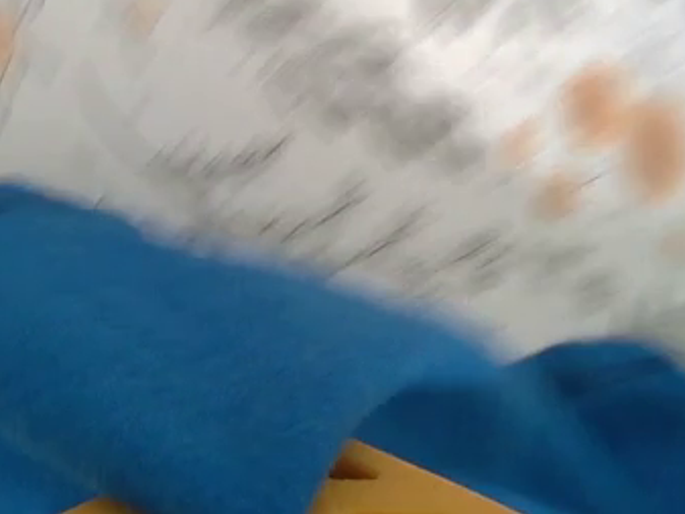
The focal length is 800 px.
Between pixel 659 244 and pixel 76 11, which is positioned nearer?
pixel 76 11

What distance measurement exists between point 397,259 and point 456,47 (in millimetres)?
73

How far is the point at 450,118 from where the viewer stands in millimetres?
267

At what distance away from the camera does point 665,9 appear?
1.048ft

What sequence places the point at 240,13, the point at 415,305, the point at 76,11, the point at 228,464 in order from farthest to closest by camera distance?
1. the point at 415,305
2. the point at 240,13
3. the point at 76,11
4. the point at 228,464

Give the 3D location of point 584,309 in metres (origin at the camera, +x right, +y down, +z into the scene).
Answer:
(0.091, 0.019, 0.315)

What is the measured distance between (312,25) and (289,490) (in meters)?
0.18

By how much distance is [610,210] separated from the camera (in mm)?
316

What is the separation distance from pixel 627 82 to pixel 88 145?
0.690 ft

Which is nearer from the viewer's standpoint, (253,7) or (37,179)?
(37,179)

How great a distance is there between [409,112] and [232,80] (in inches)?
2.50

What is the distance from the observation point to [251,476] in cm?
7.5

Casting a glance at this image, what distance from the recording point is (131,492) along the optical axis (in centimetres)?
7.6

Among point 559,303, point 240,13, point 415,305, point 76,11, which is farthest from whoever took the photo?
point 559,303

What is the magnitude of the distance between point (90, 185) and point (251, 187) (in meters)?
0.05

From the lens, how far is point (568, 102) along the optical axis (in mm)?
296

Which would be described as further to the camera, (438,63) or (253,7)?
(438,63)

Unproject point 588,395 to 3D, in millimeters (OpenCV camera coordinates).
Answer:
(89, 50, 307)

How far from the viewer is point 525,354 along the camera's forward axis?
300 mm

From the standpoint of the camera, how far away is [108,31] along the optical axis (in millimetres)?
200

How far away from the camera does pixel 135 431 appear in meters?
0.08

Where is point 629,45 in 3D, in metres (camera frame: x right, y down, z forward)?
(0.109, -0.081, 0.310)

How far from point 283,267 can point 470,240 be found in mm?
73
